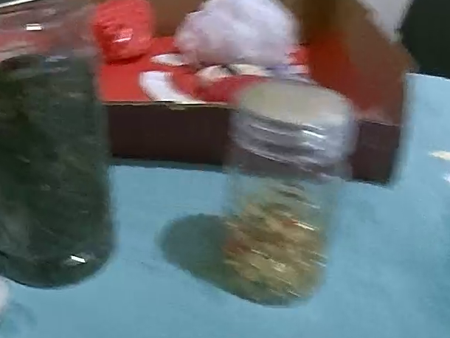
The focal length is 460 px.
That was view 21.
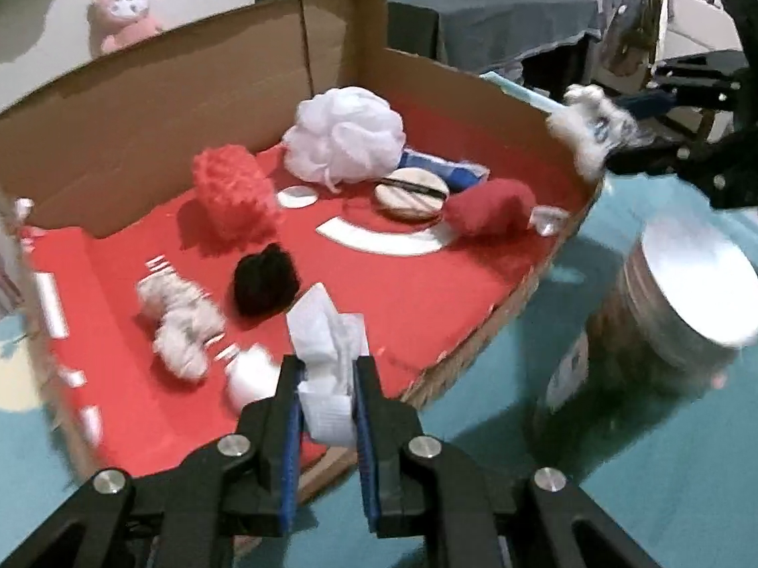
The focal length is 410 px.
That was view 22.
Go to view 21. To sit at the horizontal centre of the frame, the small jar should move left.
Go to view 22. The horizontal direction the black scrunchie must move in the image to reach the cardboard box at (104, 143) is left.
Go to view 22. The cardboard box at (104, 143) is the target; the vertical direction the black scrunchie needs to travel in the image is up.
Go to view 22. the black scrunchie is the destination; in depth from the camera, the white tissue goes farther
